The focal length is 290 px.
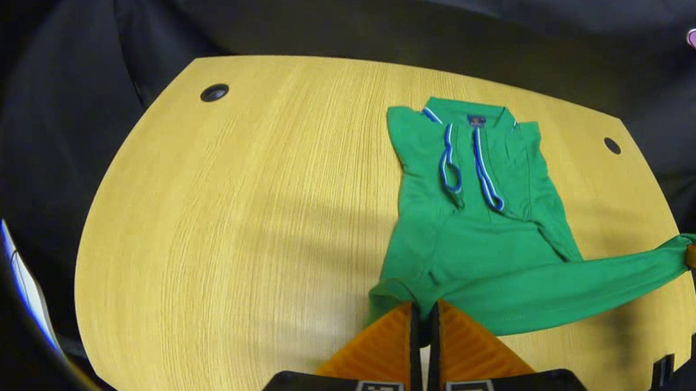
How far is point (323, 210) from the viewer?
355 millimetres

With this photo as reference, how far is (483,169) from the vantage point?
0.371 m

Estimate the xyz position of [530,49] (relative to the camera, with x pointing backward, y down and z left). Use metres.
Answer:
(-0.394, -0.328, -0.327)

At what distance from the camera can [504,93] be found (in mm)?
503

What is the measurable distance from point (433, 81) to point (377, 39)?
0.151m

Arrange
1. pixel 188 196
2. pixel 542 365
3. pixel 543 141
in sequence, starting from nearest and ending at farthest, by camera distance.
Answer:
pixel 542 365
pixel 188 196
pixel 543 141

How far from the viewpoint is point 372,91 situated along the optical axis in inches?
19.16

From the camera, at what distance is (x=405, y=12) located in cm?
38.6

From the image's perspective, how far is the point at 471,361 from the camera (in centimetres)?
8.3

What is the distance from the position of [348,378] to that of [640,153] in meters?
0.822

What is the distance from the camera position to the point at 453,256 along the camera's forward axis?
1.017 feet

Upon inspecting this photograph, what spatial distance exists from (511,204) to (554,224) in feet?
0.246

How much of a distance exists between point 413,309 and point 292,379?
83 mm

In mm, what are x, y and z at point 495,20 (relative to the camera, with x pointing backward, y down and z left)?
(-357, -352, -230)

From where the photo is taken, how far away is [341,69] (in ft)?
1.721

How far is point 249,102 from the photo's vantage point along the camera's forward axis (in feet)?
1.528

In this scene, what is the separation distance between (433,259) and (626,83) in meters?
0.627

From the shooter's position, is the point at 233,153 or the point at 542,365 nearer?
the point at 542,365

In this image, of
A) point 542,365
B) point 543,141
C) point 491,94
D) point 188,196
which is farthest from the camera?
point 491,94

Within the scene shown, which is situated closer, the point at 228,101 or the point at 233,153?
the point at 233,153

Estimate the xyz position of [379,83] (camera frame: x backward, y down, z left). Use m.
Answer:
(-0.499, -0.240, -0.049)

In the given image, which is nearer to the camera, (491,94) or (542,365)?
(542,365)

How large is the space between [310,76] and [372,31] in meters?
0.151
